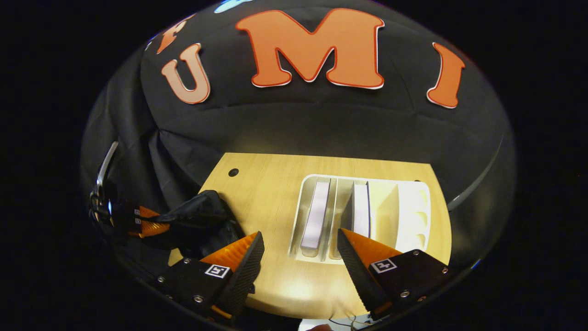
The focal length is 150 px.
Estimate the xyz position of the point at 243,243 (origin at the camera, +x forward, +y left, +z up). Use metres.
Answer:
(0.116, 0.048, -0.079)

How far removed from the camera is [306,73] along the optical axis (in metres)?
0.307

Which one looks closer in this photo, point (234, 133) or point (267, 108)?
point (267, 108)

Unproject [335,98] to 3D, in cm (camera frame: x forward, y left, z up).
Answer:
(36.7, -11.6, 22.8)

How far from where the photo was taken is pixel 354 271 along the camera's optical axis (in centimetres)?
8.0

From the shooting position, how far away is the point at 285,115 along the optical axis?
0.465 metres

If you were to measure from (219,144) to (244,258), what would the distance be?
2.266ft

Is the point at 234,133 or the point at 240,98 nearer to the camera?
the point at 240,98

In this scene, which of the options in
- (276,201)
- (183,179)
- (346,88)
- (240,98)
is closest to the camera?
(346,88)

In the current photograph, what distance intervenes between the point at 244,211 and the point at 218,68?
562mm

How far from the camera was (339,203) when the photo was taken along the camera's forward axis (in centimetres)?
41.9

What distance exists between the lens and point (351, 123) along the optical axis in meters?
0.442

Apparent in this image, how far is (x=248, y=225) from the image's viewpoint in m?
0.455

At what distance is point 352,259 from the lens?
91 millimetres

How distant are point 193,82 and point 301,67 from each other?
388 millimetres

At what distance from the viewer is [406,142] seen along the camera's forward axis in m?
0.436

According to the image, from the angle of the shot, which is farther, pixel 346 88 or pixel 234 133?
pixel 234 133

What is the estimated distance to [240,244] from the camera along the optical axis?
0.114m

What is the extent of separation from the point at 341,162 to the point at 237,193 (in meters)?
0.454

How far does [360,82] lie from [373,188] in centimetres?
32.1

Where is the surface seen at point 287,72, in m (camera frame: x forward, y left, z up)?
(0.314, 0.020, 0.290)

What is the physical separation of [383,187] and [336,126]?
0.272 m

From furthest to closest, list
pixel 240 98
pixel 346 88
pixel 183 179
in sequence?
pixel 183 179, pixel 240 98, pixel 346 88
